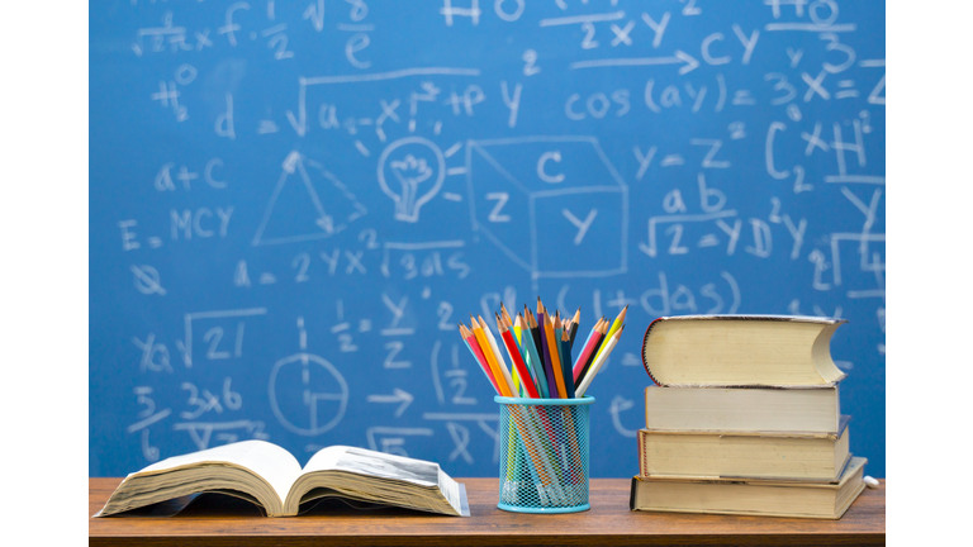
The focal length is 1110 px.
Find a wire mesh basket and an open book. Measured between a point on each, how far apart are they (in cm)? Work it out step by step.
Wire mesh basket: pixel (544, 455), depth ~ 95.5 cm
Open book: pixel (293, 481), depth ~ 95.8 cm
Offset in the image plane ~ 21.8 cm
Depth offset = 95.8 - 95.5 = 0.3 cm
Straight-line distance = sqrt(offset in the image plane**2 + depth offset**2) = sqrt(21.8**2 + 0.3**2) = 21.8 cm
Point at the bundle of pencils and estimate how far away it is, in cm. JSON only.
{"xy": [540, 352], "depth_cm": 97.2}
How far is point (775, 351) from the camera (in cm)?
94.1
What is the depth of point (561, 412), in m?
0.956
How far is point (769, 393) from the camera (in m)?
0.936
